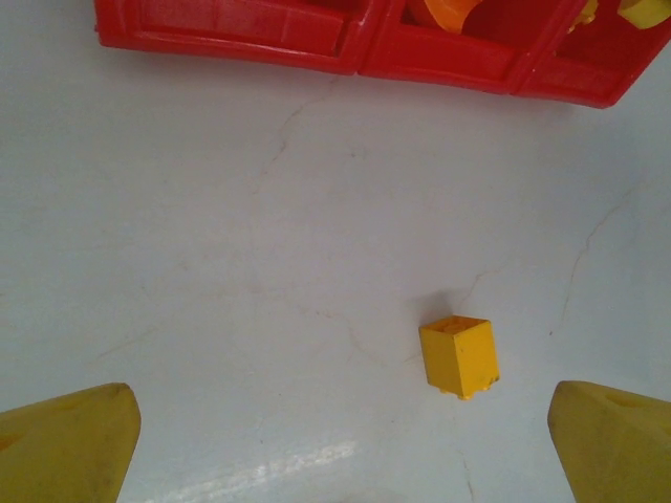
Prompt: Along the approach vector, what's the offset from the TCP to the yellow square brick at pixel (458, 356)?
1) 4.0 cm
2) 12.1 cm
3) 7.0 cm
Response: 2) 12.1 cm

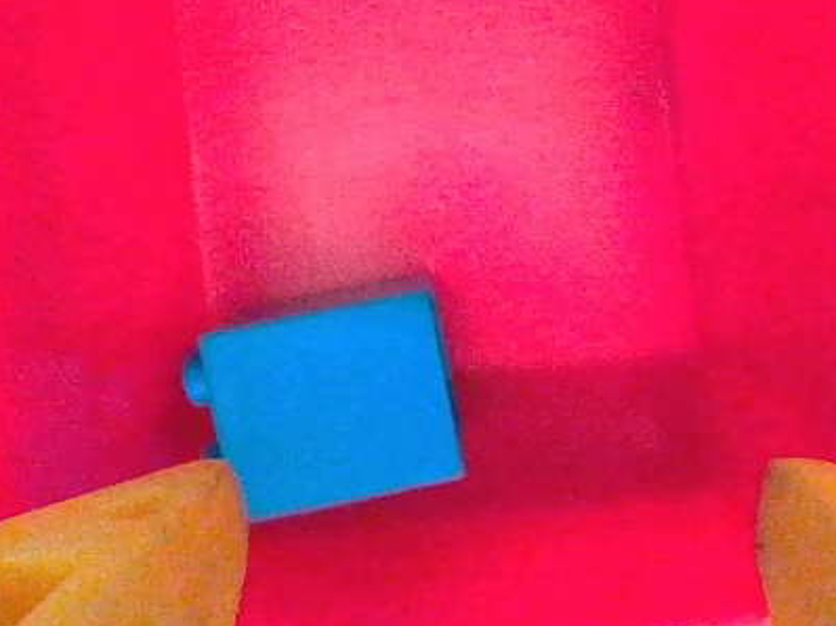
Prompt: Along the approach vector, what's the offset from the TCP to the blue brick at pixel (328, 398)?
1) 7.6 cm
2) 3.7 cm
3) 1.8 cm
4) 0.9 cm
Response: 2) 3.7 cm

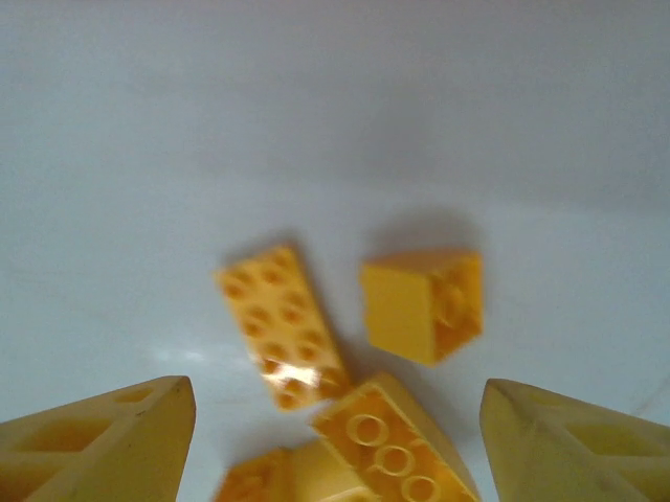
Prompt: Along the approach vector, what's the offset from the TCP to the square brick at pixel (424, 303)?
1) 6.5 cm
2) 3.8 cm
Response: 2) 3.8 cm

